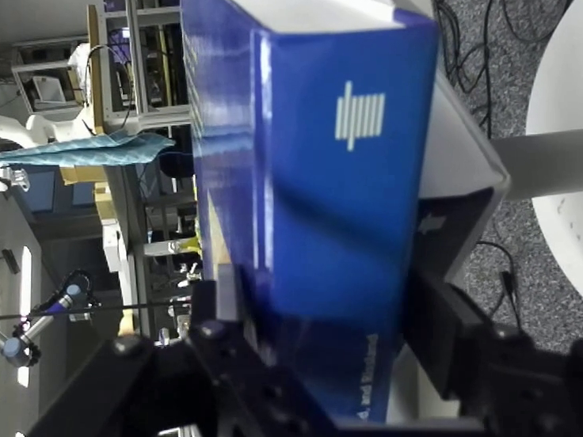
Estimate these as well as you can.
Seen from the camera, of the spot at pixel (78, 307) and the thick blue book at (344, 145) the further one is the spot at pixel (78, 307).
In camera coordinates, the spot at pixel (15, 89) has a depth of 4.55 meters.
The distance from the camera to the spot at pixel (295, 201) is 0.12 meters.
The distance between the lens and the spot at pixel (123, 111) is 2.68 meters.
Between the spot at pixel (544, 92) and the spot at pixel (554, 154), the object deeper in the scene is the spot at pixel (544, 92).
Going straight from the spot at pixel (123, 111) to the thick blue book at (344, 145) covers 2.76 meters.
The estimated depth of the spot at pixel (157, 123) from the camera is 1.92 meters.
